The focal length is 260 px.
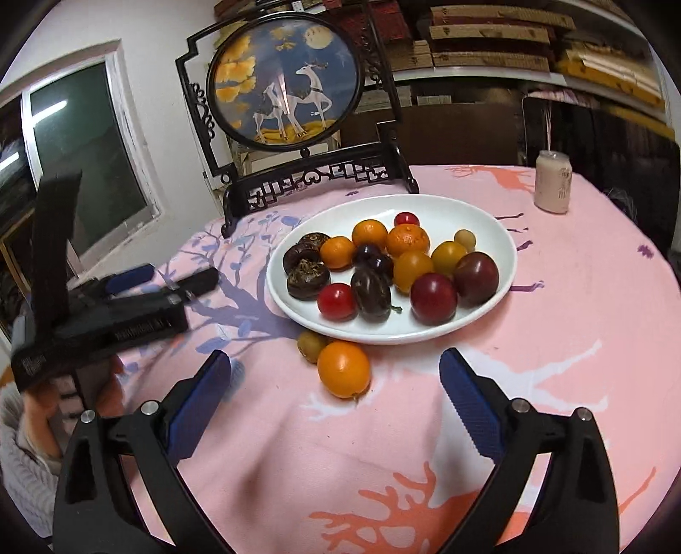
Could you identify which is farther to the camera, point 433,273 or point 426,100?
point 426,100

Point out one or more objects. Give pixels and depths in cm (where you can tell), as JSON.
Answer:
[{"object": "round embroidered deer screen", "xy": [289, 76], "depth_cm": 37.9}, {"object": "small olive-green fruit", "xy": [311, 346], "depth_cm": 19.2}, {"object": "white oval plate", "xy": [489, 230], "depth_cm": 25.1}, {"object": "orange", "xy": [344, 368], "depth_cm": 16.2}, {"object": "pale can", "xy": [553, 181]}]

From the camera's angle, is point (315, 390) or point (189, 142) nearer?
point (315, 390)

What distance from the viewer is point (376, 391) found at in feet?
0.556

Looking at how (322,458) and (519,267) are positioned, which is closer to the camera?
(322,458)

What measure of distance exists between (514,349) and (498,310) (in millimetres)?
43

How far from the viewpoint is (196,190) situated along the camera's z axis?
4.080 ft

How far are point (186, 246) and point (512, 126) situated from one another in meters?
1.199

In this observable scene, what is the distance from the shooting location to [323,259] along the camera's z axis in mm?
276

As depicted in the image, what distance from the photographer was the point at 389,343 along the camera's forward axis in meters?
0.165

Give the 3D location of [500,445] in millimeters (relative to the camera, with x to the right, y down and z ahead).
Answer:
(46, 46, 51)

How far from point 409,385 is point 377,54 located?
1.734 ft

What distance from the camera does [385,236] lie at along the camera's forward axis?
270mm

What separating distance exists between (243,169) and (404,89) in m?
1.006

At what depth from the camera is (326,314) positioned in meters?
0.214

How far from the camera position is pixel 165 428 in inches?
2.14

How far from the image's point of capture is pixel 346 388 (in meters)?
0.160

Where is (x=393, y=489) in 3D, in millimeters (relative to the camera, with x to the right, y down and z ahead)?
(32, 119, 111)
